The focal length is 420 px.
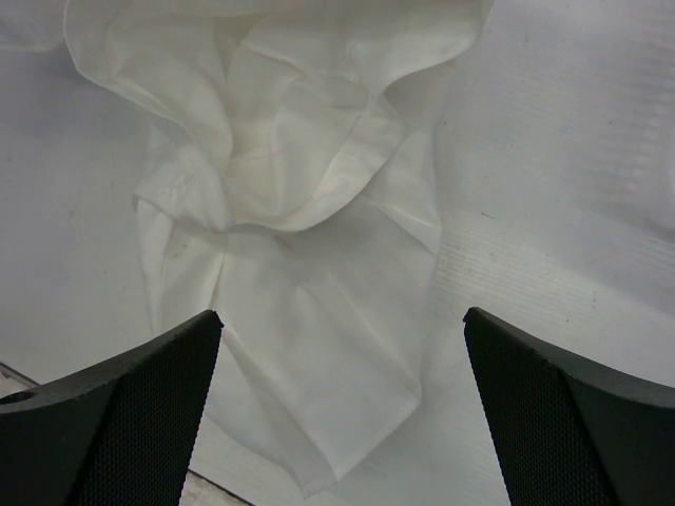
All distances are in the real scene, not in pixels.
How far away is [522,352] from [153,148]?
0.989 ft

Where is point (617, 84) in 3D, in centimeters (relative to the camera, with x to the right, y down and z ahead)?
(20.4, -13.2, 30.8)

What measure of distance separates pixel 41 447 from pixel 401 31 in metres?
0.193

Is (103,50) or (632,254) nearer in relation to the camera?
(103,50)

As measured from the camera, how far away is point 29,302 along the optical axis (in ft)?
1.209

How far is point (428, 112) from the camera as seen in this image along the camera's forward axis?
30.9 centimetres

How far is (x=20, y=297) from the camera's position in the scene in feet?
1.216

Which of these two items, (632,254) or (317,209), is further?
(632,254)

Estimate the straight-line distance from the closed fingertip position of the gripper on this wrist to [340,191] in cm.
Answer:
13.5

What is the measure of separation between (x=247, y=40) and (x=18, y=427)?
0.897ft

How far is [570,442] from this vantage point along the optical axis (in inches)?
3.18

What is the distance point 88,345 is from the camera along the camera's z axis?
35.3 centimetres

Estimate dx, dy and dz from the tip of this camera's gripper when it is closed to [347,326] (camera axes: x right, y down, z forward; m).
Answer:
(0.003, 0.032, 0.164)

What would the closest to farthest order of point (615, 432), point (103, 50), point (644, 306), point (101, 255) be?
point (615, 432) → point (103, 50) → point (644, 306) → point (101, 255)

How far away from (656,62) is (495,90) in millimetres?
117

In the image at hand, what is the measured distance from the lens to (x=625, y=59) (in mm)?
310

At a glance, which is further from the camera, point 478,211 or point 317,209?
point 478,211

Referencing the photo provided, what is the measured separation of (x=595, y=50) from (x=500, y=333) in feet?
1.005

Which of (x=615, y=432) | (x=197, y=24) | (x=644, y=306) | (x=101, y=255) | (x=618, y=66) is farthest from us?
(x=101, y=255)

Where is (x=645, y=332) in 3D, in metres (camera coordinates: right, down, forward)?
(0.208, 0.051, 0.284)

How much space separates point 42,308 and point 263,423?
0.243m

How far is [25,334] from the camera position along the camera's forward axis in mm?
365

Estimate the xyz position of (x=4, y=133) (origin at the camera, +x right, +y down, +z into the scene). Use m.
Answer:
(-0.331, -0.123, 0.398)

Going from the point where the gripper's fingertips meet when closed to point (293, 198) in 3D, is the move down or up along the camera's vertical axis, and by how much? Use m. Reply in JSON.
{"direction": "up", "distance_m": 0.057}

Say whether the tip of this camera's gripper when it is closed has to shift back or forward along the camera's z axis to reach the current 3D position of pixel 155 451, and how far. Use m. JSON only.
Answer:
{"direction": "back", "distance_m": 0.050}

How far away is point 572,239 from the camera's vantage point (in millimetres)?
300

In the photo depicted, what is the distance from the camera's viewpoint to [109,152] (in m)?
0.375
